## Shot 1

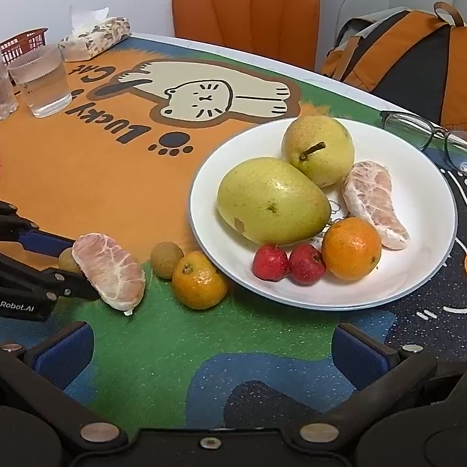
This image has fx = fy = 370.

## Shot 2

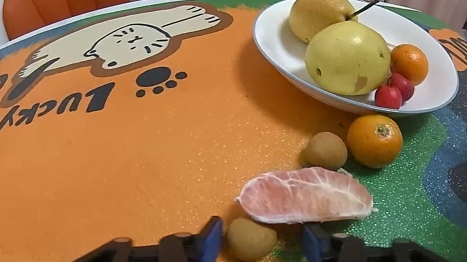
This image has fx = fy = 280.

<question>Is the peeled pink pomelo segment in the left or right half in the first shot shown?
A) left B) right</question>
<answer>A) left</answer>
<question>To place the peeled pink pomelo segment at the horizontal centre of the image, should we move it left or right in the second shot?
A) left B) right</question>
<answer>A) left</answer>
